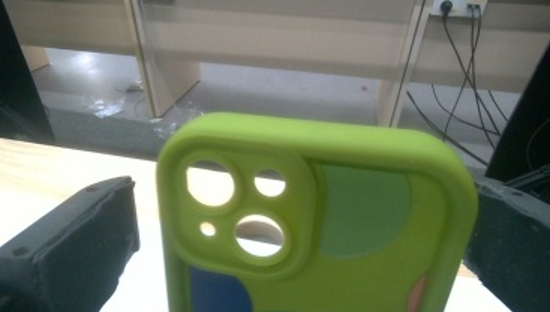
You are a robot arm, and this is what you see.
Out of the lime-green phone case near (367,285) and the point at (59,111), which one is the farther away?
point at (59,111)
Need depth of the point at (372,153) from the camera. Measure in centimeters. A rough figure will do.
7
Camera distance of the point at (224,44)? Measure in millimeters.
1472
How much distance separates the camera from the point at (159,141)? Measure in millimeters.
1543
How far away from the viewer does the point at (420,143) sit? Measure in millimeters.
73
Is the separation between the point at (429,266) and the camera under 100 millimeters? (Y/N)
Y
